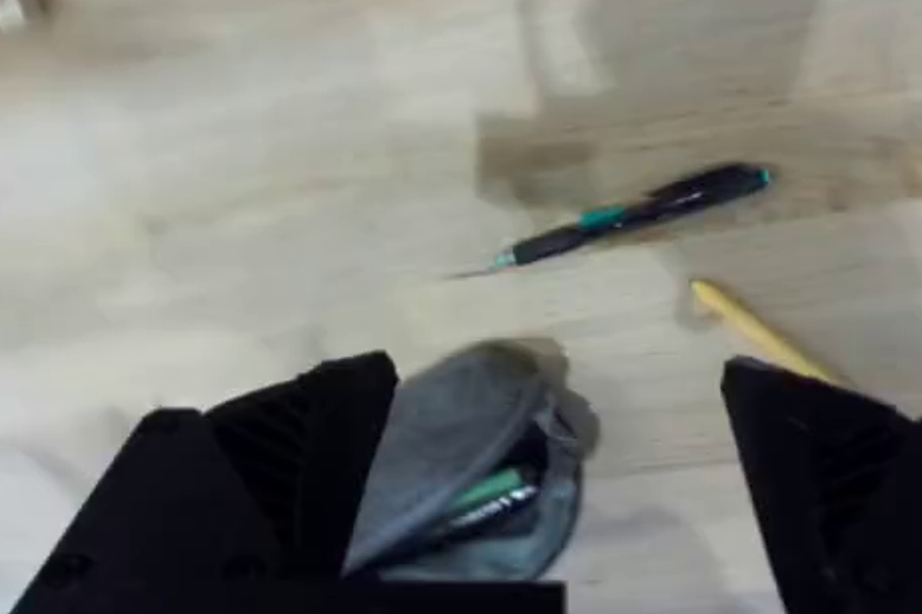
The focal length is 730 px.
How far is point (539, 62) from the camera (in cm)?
33.9
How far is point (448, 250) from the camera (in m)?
0.38
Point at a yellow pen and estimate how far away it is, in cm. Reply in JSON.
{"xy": [755, 329], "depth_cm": 36.8}
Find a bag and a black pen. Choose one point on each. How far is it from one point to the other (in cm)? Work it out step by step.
Bag: at (467, 443), depth ~ 36.2 cm
Black pen: at (635, 212), depth ~ 35.2 cm
Gap across the image ~ 14.0 cm
Depth gap = 36.2 - 35.2 = 1.0 cm
Distance = sqrt(gap across the image**2 + depth gap**2) = sqrt(14.0**2 + 1.0**2) = 14.0 cm
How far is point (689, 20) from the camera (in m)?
0.32
